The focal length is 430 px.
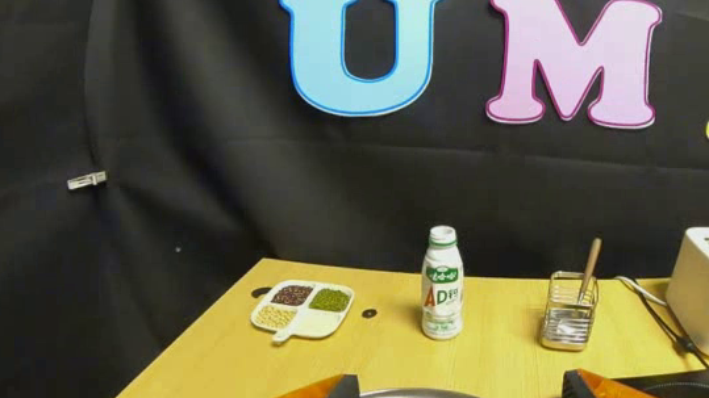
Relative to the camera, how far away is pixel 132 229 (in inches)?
37.66

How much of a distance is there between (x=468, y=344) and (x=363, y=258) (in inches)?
14.42

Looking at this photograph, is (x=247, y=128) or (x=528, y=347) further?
(x=247, y=128)

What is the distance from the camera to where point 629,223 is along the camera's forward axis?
0.75 metres

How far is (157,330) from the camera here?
1.00 meters

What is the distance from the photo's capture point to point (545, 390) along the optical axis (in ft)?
1.53

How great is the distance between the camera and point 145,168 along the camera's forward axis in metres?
0.93

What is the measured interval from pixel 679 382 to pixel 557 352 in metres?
0.21

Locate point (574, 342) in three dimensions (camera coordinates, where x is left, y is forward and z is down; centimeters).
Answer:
(-30.9, 52.3, 24.6)

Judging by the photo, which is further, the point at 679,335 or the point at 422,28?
the point at 422,28

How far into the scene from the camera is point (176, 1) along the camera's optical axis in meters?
0.81

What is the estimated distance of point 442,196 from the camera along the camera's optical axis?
33.17 inches

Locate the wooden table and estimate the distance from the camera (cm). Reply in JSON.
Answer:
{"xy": [234, 363], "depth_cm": 58.9}

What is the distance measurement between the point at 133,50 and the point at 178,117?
24.7 centimetres

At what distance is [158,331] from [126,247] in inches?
10.25

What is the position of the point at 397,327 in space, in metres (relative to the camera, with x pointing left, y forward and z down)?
(-0.063, 0.662, 0.241)

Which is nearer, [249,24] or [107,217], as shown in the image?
[249,24]

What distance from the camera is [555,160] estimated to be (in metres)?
0.76
